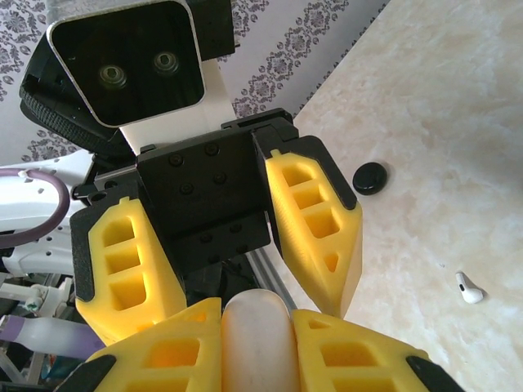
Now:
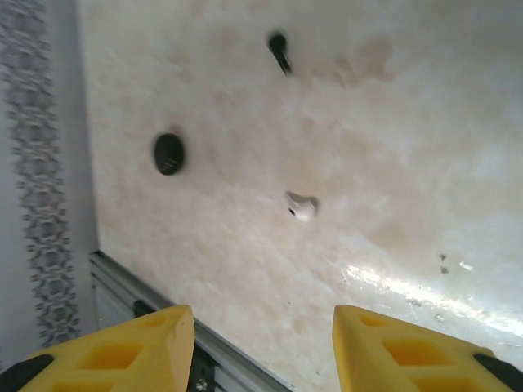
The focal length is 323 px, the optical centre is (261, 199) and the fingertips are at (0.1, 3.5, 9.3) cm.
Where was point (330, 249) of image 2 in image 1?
[470, 332]
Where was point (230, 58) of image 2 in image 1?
[483, 159]
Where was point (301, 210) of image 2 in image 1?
[467, 291]
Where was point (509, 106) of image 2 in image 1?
out of view
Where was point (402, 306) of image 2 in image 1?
out of view
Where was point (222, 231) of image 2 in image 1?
[373, 258]
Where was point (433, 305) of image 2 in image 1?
out of view
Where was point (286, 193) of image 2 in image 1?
[460, 273]
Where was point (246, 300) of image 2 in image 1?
[354, 315]
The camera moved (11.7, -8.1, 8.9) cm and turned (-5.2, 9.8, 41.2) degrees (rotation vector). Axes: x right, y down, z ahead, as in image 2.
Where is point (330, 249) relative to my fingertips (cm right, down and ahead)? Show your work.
In image 1: (470, 332)
Lens distortion: small
With the camera's turn undone = (470, 332) rotated by (5.2, -9.8, -41.2) degrees = (422, 158)
Disparity in x = 422 - 330 = 92 px
Pixels from centre = 422 - 261 = 161 px
Depth = (focal length × move right - pixels from centre × move ahead) / disparity = (323 × 11.7 - 161 × 8.9) / 92 = (3779.1 - 1432.9) / 92 = 2346.2 / 92 = 25.5 cm
Right of the camera = (x - centre x) × depth / focal length = (330 - 261) × 25.5 / 323 = 5.4 cm
Down from the camera = (y - centre y) × depth / focal length = (249 - 199) × 25.5 / 323 = 3.9 cm
Offset = (right, down, depth) - fingertips = (5.4, 3.9, 25.5) - (0.1, 3.5, 9.3) = (5.3, 0.4, 16.2) cm
If I closed now, would that point be between the fingertips? no
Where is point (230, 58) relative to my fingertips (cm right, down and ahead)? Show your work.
In image 1: (483, 159)
Lens distortion: small
With the camera's turn undone = (483, 159) rotated by (5.2, -9.8, -41.2) degrees = (335, 23)
Disparity in x = 335 - 230 = 105 px
Pixels from centre = 335 - 261 = 74 px
Depth = (focal length × move right - pixels from centre × move ahead) / disparity = (323 × 11.7 - 74 × 8.9) / 105 = (3779.1 - 658.6) / 105 = 3120.5 / 105 = 29.7 cm
Right of the camera = (x - centre x) × depth / focal length = (230 - 261) × 29.7 / 323 = -2.9 cm
Down from the camera = (y - centre y) × depth / focal length = (58 - 199) × 29.7 / 323 = -13.0 cm
Offset = (right, down, depth) - fingertips = (-2.9, -13.0, 29.7) - (0.1, 3.5, 9.3) = (-3.0, -16.5, 20.4) cm
If I closed now, would that point be between the fingertips? no
